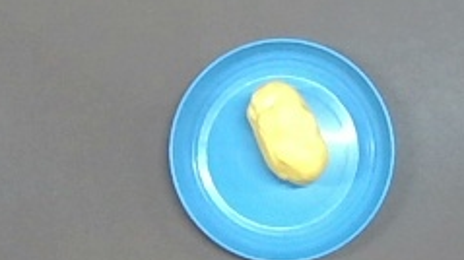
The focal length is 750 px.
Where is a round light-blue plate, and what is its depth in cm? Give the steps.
Pixel: (270, 220)
Edges: (203, 72), (361, 230)
Apparent span = √((361 − 203)² + (230 − 72)²) = 223 px
True span ≈ 19.7 cm
Distance from the camera = focal length × true span ÷ apparent span = 750 × 19.7 ÷ 223 = 66.3 cm
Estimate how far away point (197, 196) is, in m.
0.666
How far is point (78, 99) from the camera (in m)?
0.685
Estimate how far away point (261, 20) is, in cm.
68.4
